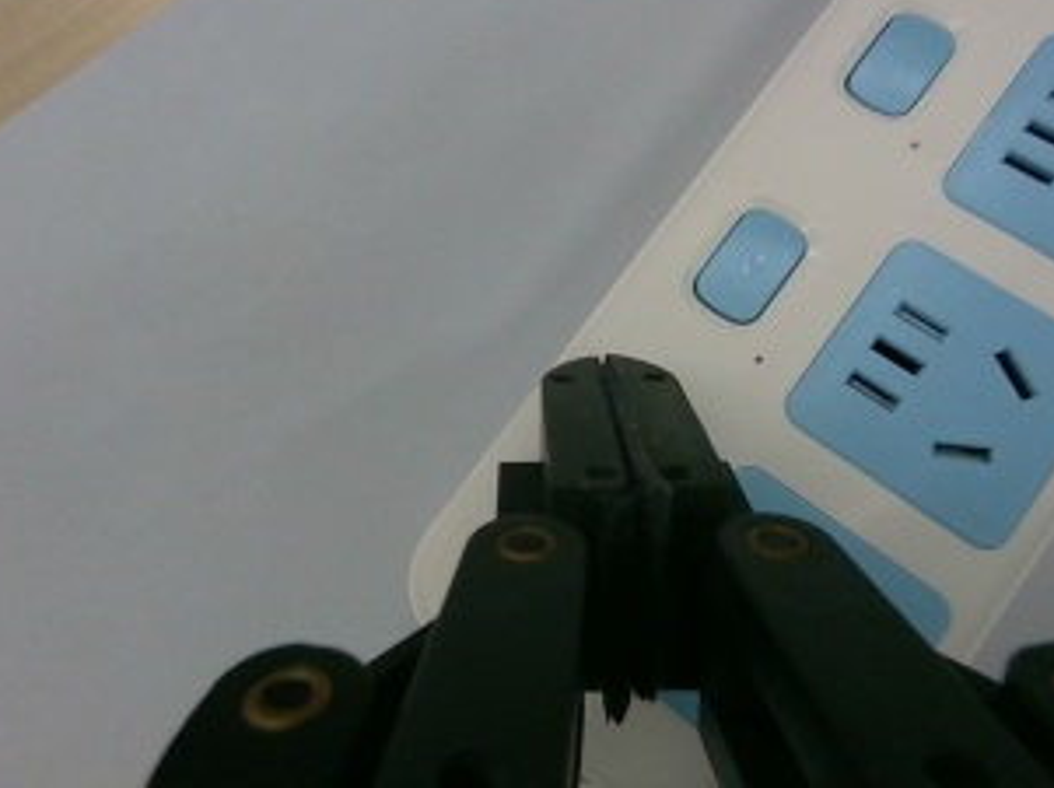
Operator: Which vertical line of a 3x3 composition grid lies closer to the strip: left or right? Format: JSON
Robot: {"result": "right"}
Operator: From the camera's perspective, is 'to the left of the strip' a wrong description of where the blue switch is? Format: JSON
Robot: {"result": "no"}
